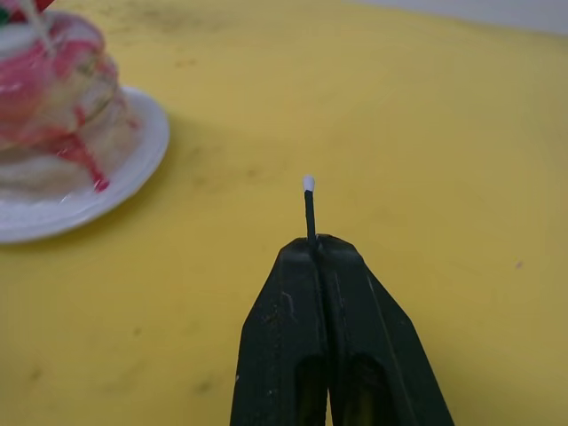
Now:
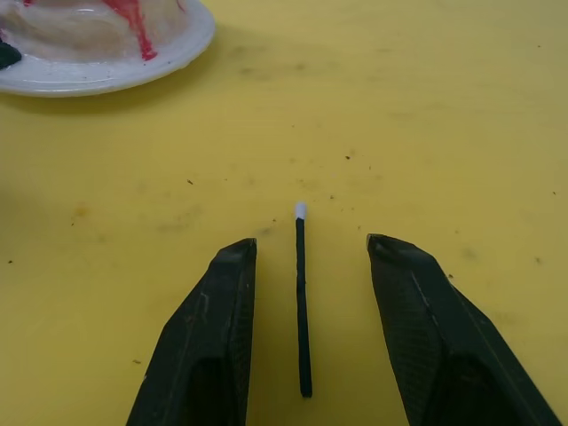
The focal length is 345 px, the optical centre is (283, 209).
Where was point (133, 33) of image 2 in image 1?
[83, 171]
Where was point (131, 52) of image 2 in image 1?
[84, 186]
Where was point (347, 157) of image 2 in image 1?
hidden
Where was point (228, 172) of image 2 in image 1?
[175, 314]
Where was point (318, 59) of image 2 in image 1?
[273, 157]
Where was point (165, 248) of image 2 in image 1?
[111, 413]
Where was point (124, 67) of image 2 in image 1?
[78, 203]
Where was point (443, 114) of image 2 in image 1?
[391, 221]
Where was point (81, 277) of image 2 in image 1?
out of view
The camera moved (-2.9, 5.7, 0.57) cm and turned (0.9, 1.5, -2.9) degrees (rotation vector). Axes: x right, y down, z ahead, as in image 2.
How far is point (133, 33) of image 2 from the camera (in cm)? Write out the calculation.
In image 1: (83, 171)
Lens distortion: small
Corrected for the turn = (83, 171) rotated by (-0.9, -1.5, 2.9) degrees = (73, 165)
Shift in y = 165 − 33 = 132 px
Pixels from centre = 165 − 209 = -44 px
Depth = (focal length × move down − pixels from centre × move ahead) / shift = (345 × 5.7 − (-44) × 0.57) / 132 = (1966.5 − (-25.08)) / 132 = 1991.58 / 132 = 15.1 cm
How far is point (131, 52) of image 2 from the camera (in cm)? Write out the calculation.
In image 1: (84, 186)
Lens distortion: small
Corrected for the turn = (84, 186) rotated by (-0.9, -1.5, 2.9) degrees = (73, 181)
Shift in y = 181 − 52 = 129 px
Pixels from centre = 181 − 209 = -28 px
Depth = (focal length × move down − pixels from centre × move ahead) / shift = (345 × 5.7 − (-28) × 0.57) / 129 = (1966.5 − (-15.96)) / 129 = 1982.46 / 129 = 15.4 cm
